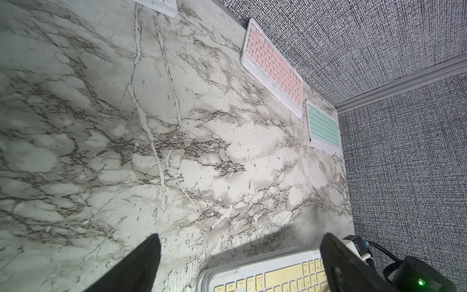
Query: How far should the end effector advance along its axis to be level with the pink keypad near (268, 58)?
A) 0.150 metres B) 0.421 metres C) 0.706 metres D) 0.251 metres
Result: B
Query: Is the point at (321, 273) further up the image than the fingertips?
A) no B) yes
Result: A
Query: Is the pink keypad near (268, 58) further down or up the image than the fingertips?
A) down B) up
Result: B
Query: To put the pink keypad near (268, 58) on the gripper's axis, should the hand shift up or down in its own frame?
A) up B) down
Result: A
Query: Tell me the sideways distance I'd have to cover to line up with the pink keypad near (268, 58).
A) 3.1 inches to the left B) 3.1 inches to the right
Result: B
